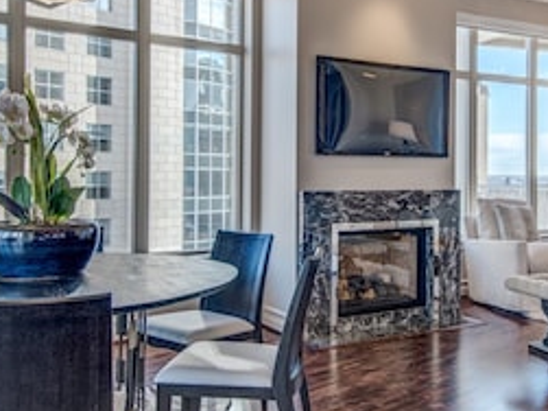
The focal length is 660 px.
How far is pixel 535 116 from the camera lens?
6.69 metres

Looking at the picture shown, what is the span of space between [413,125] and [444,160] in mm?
453

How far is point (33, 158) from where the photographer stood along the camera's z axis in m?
2.47

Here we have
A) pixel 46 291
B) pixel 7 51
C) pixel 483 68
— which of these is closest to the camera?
pixel 46 291

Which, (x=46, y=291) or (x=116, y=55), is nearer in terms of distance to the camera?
(x=46, y=291)

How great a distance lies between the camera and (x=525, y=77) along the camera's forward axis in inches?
261

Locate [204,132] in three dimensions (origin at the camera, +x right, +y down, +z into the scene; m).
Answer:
(-0.52, -0.58, 5.19)

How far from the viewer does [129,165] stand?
4900 millimetres

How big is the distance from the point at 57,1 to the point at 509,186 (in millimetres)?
5139

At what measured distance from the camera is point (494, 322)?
5.20 meters

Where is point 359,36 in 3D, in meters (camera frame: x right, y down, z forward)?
(0.67, -1.30, 4.93)

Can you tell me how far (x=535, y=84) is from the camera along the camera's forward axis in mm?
6669

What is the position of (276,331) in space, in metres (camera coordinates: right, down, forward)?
(0.04, 0.93, 4.99)

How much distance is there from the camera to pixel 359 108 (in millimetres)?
4920

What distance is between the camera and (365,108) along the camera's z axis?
494cm

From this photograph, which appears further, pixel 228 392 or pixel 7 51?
pixel 7 51

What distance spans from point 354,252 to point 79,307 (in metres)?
3.42

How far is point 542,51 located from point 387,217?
3156 millimetres

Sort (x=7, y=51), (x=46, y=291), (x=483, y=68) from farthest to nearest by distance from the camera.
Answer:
(x=483, y=68) > (x=7, y=51) > (x=46, y=291)

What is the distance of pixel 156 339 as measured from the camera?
3106mm

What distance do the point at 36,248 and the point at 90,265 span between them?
1.95ft

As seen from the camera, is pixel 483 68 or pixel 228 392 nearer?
pixel 228 392

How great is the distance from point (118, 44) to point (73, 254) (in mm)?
2722
